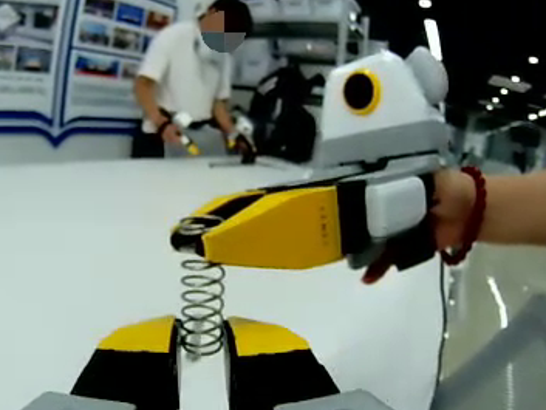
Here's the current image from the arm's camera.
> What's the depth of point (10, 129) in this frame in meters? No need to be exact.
approximately 1.6 meters
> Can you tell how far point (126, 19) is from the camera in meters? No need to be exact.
approximately 2.1 meters
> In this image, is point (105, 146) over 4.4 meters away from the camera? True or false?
false
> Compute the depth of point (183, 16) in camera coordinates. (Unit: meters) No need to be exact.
approximately 2.5 meters
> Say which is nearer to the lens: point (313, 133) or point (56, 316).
point (56, 316)
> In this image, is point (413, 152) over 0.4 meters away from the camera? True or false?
false
